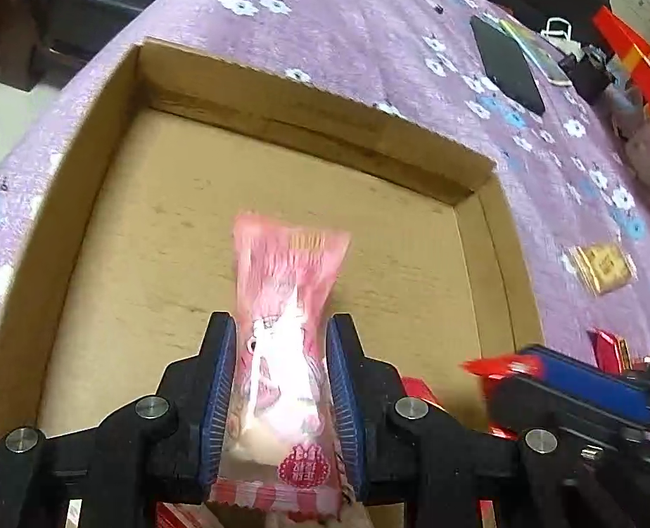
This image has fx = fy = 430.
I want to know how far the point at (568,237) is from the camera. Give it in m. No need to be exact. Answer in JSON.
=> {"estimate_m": 0.30}
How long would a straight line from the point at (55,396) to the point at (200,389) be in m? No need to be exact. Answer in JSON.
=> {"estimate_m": 0.07}
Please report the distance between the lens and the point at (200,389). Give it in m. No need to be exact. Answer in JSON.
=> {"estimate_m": 0.09}
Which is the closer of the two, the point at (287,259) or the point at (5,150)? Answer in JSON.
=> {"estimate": "point at (287,259)"}
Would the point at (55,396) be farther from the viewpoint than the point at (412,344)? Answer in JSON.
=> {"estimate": false}
